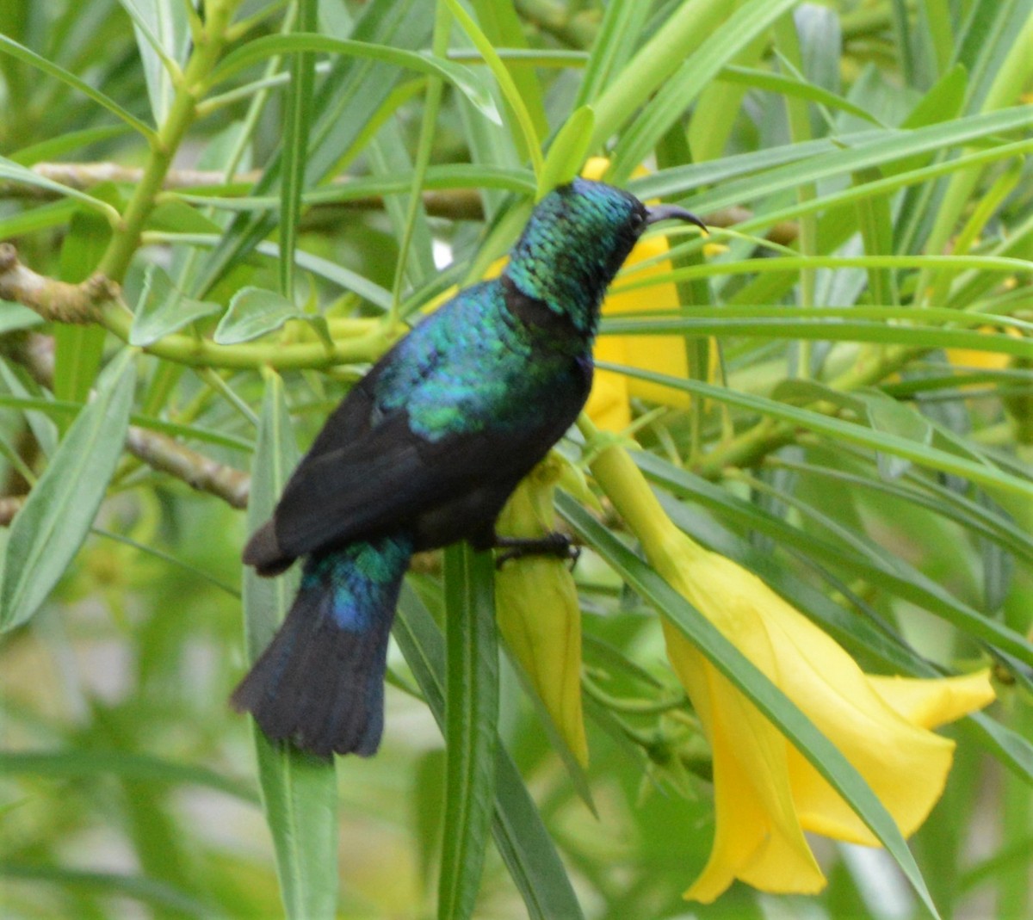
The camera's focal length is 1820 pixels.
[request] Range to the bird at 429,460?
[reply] It's about 0.286 metres away.
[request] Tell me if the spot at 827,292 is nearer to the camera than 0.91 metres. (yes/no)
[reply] Yes.
